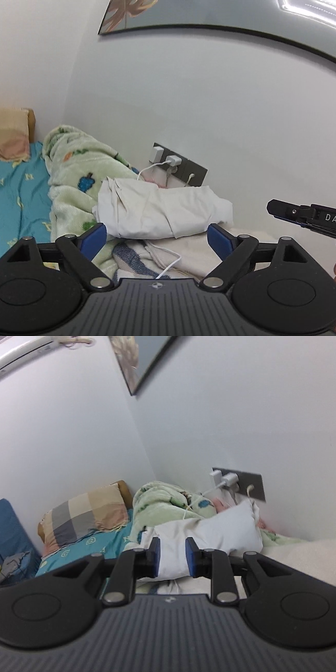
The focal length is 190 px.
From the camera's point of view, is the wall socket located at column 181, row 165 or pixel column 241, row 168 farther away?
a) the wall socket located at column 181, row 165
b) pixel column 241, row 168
a)
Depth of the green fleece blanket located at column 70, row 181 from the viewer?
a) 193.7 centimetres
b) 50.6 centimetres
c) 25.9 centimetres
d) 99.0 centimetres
b)
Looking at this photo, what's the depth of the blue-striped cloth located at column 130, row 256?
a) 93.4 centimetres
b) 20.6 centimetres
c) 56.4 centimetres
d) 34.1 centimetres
d)
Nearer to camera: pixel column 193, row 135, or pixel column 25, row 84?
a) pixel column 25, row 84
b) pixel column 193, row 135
b)
